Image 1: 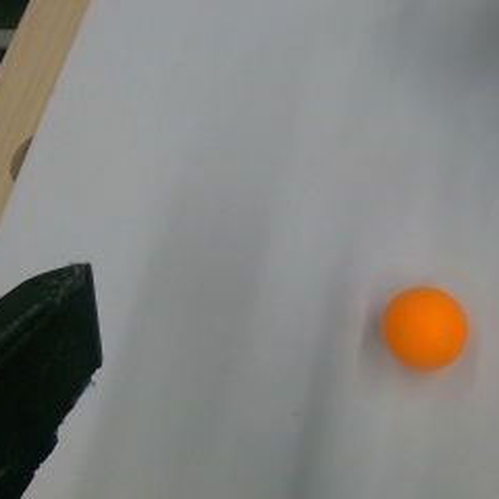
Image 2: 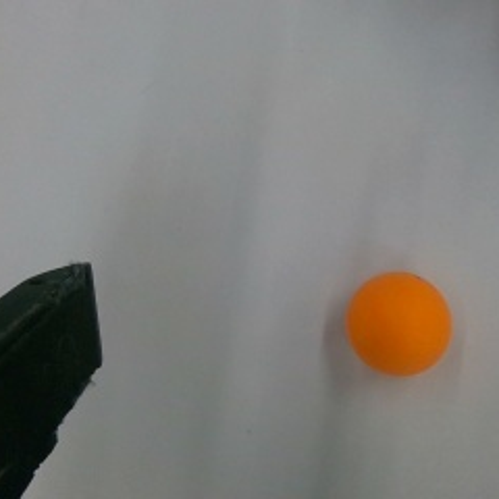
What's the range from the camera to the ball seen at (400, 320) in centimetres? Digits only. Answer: 16.2
